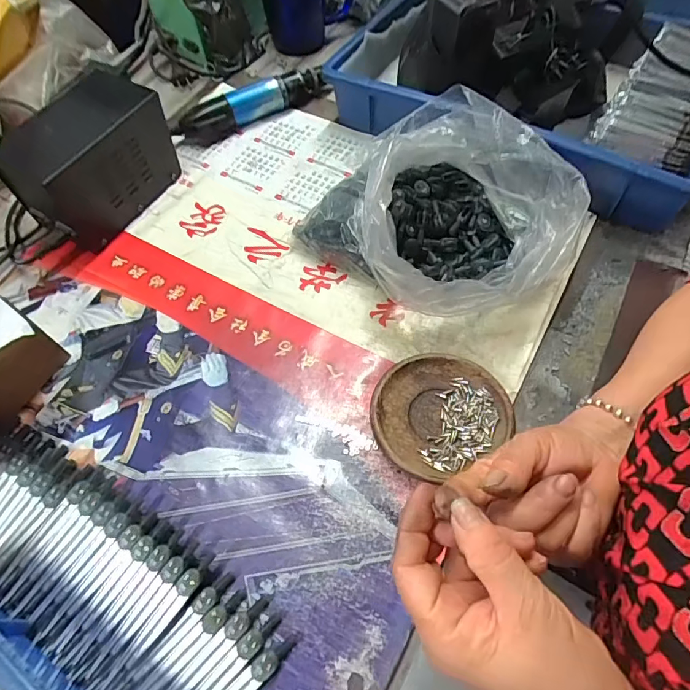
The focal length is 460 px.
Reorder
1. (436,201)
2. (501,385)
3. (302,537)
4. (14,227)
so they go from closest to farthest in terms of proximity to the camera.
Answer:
(302,537) < (501,385) < (436,201) < (14,227)

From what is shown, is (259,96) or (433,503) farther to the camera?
(259,96)

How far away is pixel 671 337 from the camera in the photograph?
346 millimetres

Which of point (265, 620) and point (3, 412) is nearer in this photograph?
point (265, 620)

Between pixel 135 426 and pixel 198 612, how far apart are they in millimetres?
164

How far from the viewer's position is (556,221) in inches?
17.29

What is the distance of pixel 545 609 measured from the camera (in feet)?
0.684

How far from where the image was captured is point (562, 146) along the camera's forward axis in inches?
17.55

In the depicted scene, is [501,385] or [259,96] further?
[259,96]

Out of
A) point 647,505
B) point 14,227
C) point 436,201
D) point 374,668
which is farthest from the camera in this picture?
point 14,227

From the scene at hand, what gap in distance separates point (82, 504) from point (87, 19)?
2.284 feet

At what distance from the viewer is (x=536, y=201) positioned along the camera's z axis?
1.465ft

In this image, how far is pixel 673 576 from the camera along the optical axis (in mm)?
218

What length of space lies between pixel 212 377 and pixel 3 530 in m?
0.197

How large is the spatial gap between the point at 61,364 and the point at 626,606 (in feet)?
1.569

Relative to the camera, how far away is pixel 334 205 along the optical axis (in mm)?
470

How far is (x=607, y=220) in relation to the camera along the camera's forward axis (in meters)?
0.492

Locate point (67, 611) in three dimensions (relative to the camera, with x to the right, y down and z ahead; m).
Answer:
(-0.202, 0.194, 0.337)

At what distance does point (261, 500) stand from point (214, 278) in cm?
23.8

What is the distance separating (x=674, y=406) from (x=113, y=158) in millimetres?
533

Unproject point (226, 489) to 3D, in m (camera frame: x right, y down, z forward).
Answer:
(-0.098, 0.120, 0.382)

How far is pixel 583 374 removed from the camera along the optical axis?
414 mm

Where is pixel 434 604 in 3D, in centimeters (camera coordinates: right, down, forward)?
(4.3, 12.6, 22.4)
